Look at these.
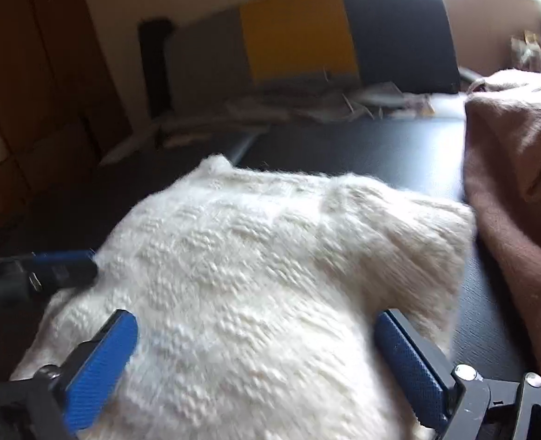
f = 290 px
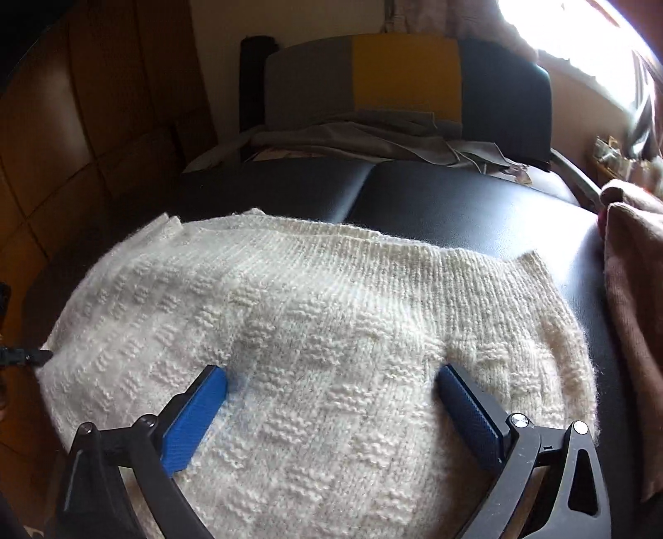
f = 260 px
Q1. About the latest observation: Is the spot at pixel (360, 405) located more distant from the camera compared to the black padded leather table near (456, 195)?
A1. Nope.

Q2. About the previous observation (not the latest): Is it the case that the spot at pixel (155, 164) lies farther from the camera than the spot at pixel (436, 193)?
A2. Yep.

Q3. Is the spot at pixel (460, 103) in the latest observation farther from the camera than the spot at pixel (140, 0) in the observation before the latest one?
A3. Nope.

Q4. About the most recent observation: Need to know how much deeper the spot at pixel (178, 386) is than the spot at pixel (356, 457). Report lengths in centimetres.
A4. 2.3 cm.

